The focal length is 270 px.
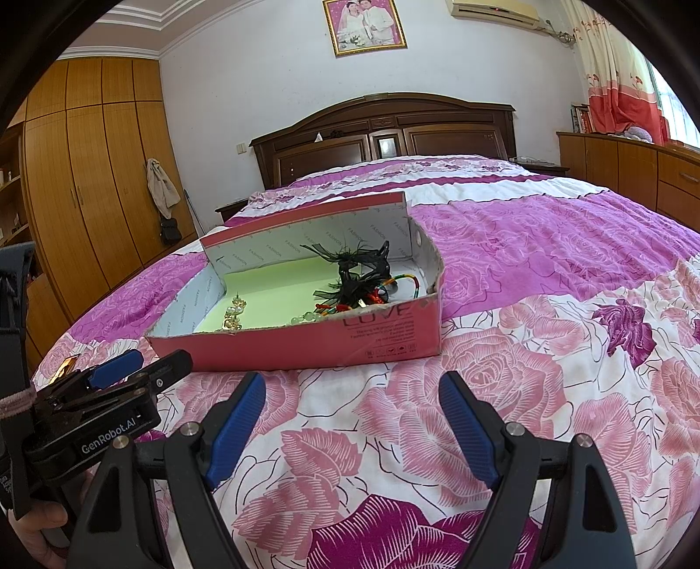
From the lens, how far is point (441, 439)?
0.124 m

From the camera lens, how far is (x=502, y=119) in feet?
4.708

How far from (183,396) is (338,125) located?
2028 millimetres

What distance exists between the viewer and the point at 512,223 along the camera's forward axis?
1.149ft

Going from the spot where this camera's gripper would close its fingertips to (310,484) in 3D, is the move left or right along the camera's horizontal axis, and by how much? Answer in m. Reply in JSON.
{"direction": "left", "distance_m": 0.022}

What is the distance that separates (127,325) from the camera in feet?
1.144

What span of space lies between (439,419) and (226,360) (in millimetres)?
167

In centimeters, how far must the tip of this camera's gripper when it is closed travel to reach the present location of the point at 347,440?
4.2

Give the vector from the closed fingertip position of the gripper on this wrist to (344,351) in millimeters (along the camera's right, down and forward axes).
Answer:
(-6, -4, 55)

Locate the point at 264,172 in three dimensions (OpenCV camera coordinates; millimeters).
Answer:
(-698, -1059, 1902)

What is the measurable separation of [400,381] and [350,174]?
146.9 centimetres

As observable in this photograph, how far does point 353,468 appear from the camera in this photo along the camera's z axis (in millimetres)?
120

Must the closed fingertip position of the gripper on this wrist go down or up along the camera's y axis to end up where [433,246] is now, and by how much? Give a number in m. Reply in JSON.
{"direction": "up", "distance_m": 0.087}

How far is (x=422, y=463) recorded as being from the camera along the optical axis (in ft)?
0.377

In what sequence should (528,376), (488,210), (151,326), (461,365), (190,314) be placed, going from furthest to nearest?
(488,210), (190,314), (151,326), (461,365), (528,376)

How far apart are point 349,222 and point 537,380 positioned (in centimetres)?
24.3

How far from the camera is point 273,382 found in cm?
19.3

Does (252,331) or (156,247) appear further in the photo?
(156,247)

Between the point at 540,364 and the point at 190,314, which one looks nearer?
the point at 540,364

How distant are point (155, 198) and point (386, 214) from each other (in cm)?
227.3

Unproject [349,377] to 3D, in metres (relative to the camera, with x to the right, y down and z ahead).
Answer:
(-0.001, 0.050, 0.181)

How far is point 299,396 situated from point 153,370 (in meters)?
0.100

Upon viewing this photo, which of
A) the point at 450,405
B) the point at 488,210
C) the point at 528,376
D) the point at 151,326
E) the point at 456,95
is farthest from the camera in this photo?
the point at 456,95

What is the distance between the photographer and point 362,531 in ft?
0.291

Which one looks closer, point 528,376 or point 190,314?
point 528,376

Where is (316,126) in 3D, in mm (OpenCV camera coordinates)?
(-258, -1329, 1680)

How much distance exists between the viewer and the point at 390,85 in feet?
4.841
